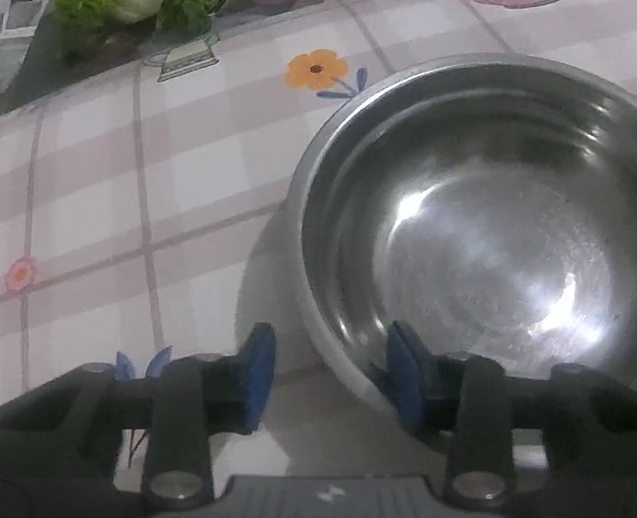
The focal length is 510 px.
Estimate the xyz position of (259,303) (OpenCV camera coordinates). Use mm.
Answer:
(-25, 19, 217)

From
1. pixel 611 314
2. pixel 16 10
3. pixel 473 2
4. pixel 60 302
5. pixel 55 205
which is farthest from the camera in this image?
pixel 16 10

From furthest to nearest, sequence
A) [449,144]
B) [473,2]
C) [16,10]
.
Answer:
[16,10]
[473,2]
[449,144]

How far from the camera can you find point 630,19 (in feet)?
0.921

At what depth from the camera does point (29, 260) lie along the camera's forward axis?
0.806 ft

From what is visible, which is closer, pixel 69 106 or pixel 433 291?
pixel 433 291

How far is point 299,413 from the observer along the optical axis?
0.626ft

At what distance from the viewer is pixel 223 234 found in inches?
9.30

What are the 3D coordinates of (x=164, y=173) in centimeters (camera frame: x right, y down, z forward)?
(-8.1, -4.4, 26.1)

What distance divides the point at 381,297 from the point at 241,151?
0.122m

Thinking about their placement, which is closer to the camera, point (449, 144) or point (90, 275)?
point (449, 144)

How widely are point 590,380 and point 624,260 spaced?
0.116 meters

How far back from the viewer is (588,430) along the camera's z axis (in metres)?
0.066

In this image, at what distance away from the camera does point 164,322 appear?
21.8cm

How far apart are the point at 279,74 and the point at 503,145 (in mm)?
146

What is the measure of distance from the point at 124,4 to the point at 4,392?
33.5 centimetres

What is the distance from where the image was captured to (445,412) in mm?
97

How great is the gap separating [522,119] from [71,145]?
251 mm

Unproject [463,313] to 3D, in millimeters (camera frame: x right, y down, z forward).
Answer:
(51, 20, 178)

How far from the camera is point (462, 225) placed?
192mm

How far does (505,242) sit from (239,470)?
0.133m

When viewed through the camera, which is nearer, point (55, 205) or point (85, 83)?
point (55, 205)

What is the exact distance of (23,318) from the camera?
22.9 cm
